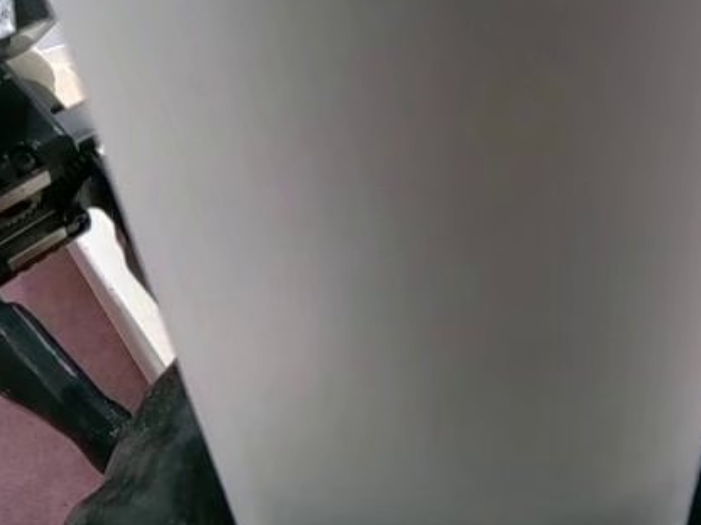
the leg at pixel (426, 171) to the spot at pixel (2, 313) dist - 12.8 cm.
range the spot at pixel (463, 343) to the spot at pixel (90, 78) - 4.2 cm.
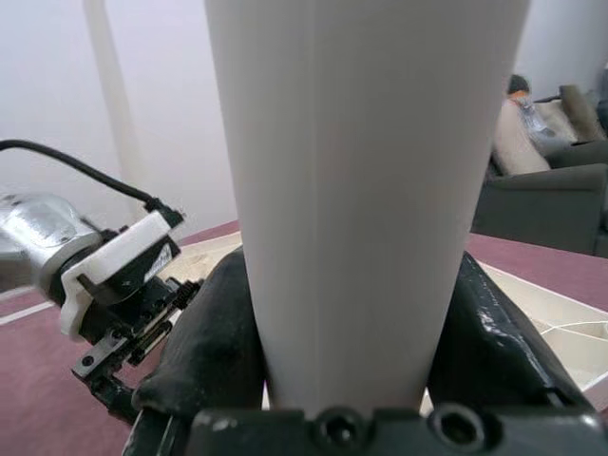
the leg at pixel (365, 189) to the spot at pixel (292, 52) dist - 2.4 cm.
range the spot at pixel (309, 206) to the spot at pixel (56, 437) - 32.7 cm.
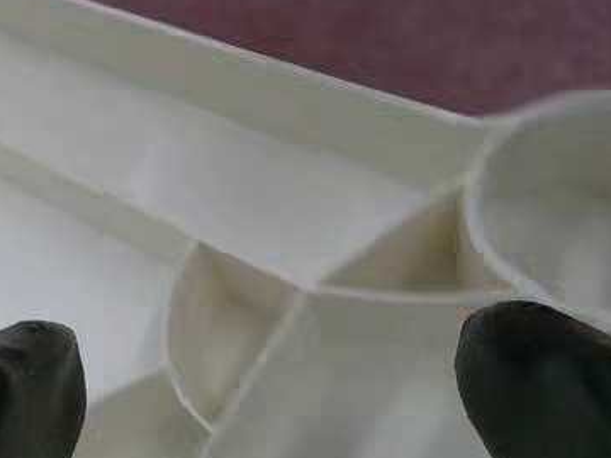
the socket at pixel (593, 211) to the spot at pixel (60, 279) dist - 14.1 cm.
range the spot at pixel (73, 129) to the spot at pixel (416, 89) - 10.7 cm.
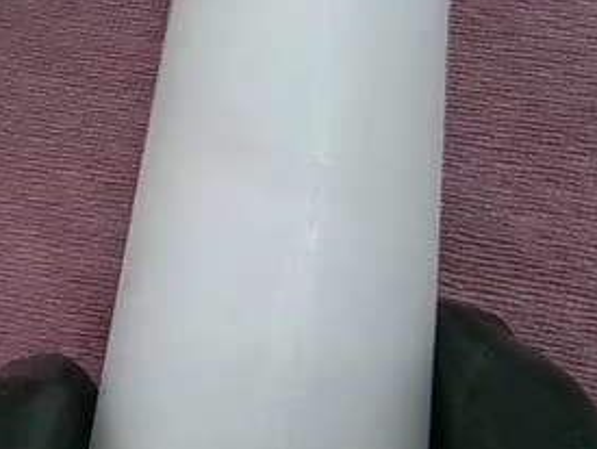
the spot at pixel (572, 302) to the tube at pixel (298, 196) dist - 4.6 cm.
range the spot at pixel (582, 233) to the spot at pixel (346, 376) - 5.1 cm.
